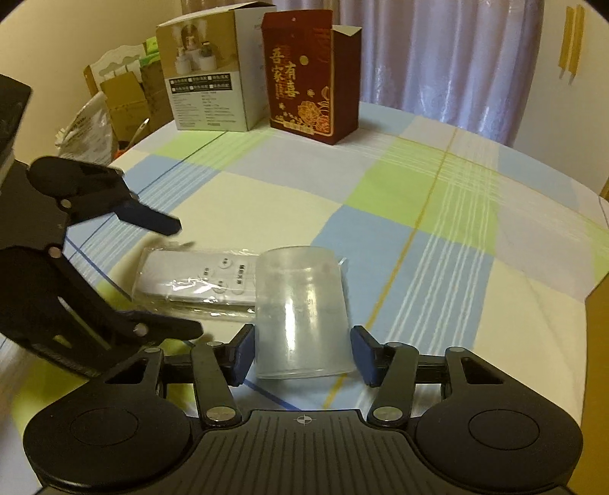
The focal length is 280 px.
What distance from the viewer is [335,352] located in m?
0.13

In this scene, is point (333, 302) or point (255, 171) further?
point (255, 171)

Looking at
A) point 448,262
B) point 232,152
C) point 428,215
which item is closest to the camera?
point 448,262

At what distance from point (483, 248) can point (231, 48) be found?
35.0cm

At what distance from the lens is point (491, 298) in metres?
0.18

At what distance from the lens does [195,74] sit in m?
0.30

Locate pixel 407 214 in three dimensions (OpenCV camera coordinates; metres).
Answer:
(0.094, -0.044, 0.242)

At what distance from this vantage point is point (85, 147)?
2.457ft

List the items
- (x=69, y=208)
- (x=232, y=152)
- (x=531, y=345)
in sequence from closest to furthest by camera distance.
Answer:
(x=69, y=208)
(x=531, y=345)
(x=232, y=152)

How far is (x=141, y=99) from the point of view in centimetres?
76.2

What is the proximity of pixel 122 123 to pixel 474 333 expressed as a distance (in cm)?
121.7

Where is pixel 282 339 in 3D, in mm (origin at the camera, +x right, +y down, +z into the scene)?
(-9, 35, 131)

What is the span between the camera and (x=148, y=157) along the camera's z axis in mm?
340

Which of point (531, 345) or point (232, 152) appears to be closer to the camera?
point (531, 345)

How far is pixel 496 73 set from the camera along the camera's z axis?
74.9 centimetres

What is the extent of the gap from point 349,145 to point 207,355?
0.30 meters

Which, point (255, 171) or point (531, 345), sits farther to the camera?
point (255, 171)

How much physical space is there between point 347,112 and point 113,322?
0.33 meters

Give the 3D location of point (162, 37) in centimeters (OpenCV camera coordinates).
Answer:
(-19.1, -30.8, 25.9)

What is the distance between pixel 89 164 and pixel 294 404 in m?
0.21

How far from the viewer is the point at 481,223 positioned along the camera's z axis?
0.23 metres

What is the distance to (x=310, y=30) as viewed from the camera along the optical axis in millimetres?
225

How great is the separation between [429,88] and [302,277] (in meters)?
1.26
